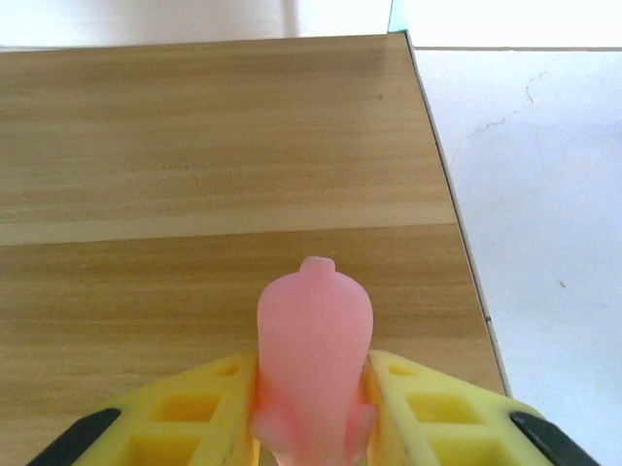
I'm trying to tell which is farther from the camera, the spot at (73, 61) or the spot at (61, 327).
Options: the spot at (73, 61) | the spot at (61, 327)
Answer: the spot at (73, 61)
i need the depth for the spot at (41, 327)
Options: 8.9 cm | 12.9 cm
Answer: 12.9 cm
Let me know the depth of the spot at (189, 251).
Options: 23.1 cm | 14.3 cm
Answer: 14.3 cm
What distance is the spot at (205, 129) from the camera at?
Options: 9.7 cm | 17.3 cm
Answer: 17.3 cm
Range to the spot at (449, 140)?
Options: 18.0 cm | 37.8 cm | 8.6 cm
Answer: 37.8 cm
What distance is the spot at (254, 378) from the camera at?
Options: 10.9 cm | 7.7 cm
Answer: 7.7 cm
